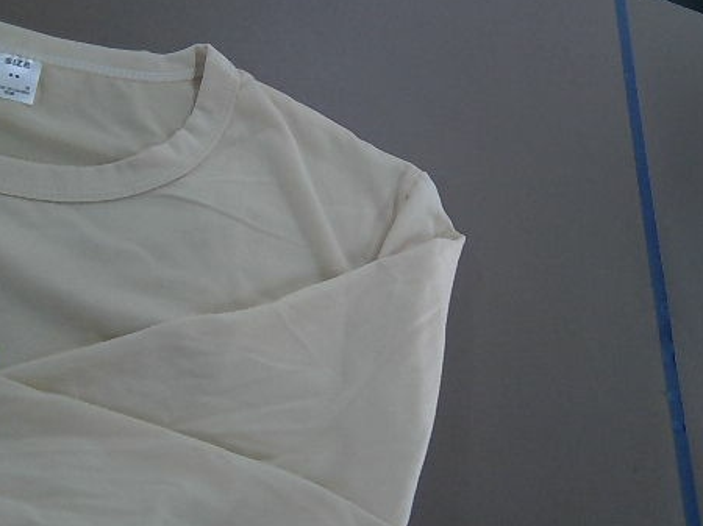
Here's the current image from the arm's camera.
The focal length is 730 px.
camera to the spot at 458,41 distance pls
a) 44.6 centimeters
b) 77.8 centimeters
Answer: a
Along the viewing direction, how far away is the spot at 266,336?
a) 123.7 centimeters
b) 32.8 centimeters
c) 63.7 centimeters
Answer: b
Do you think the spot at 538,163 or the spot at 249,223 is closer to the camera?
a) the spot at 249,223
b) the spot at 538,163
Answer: a
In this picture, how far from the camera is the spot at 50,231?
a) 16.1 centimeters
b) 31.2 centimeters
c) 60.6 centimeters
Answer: b
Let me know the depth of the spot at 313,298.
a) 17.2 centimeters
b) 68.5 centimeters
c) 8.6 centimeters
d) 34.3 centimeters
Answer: d
